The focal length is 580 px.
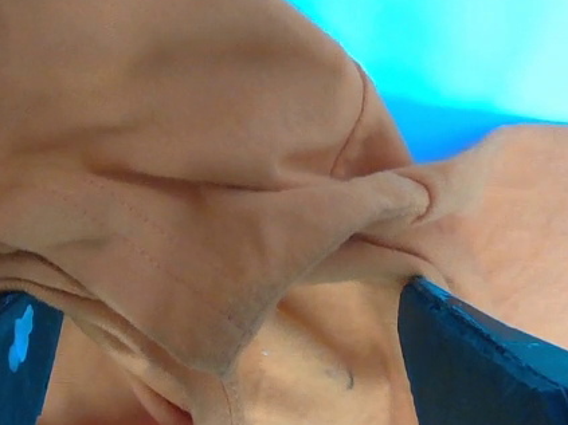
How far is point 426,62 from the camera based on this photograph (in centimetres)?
15.6

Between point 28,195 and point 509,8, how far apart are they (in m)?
0.129

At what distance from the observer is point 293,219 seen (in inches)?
4.89

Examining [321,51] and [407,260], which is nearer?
[321,51]

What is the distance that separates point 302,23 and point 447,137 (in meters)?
0.062

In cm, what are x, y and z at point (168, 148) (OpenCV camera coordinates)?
(-2.5, -1.4, 12.1)

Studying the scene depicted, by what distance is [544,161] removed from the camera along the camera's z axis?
18.5 cm

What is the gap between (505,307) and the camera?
0.664 feet

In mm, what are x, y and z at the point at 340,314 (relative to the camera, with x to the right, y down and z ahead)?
(16, 30, 172)

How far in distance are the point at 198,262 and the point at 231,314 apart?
1.3cm

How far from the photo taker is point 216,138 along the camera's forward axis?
0.401 ft

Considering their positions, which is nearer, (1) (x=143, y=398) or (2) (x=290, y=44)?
(2) (x=290, y=44)

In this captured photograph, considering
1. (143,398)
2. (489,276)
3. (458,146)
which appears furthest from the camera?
(489,276)

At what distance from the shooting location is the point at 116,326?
12.3 centimetres

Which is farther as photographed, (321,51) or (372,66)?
(372,66)

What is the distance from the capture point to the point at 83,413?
0.499ft

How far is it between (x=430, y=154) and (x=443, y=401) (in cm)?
7.3

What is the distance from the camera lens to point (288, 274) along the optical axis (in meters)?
0.124

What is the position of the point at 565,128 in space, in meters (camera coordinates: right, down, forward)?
(0.083, -0.025, 0.181)

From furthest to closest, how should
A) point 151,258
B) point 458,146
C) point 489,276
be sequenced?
point 489,276
point 458,146
point 151,258

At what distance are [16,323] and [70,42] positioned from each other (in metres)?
0.059

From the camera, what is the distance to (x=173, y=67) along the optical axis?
120mm

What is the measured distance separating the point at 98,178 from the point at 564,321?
6.83 inches
